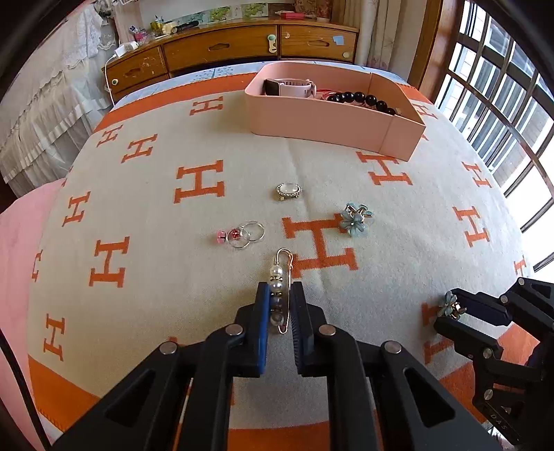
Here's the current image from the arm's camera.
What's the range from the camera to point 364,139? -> 18.1 centimeters
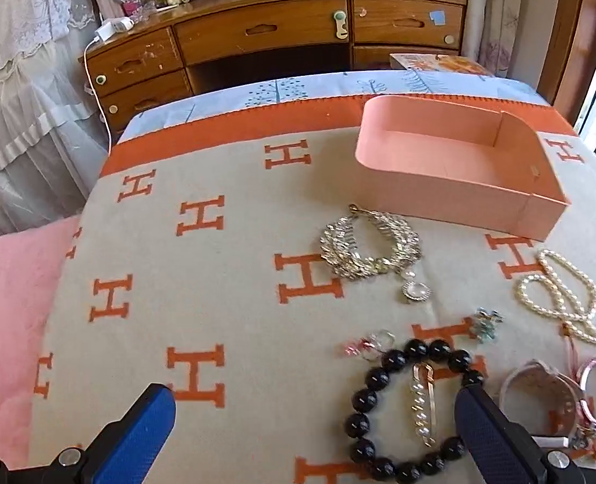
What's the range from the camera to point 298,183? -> 30.7 centimeters
